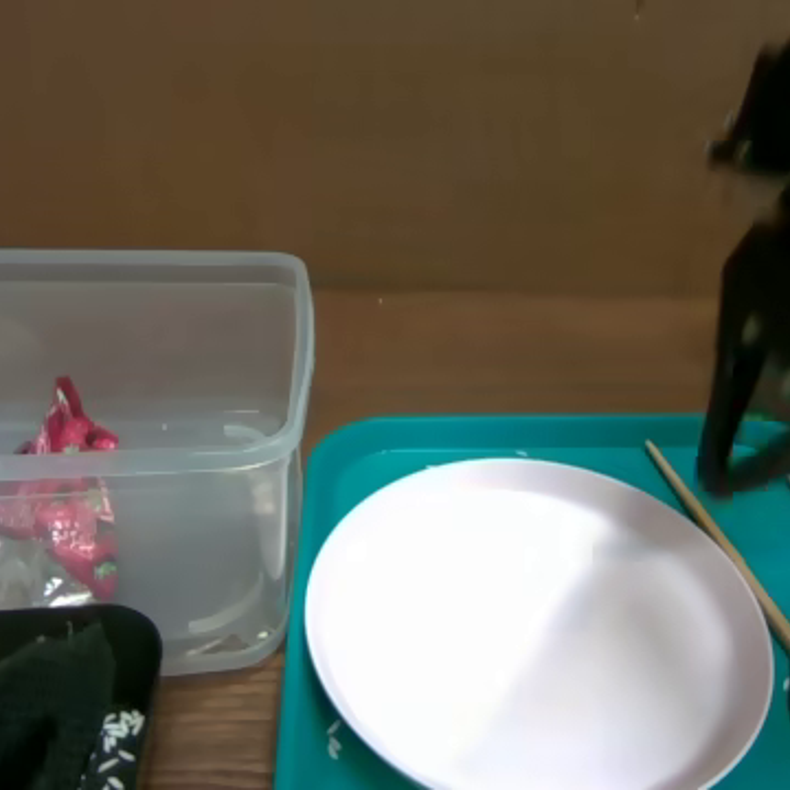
[request] Along the line the hand is pointing, how far ahead of the fingertips does the white plate at (543, 650) lie? (in centimetres) Tell me briefly.
[reply] Around 14.5 cm forward.
[request] Sideways distance, fingertips to the white plate at (543, 650)? (in centimetres) Tell me briefly.
[reply] 3.6 cm to the right, roughly.
[request] Based on the hand-eye camera, up or down to aim at the white plate at (543, 650)? Tell me briefly.
[reply] Looks like down.
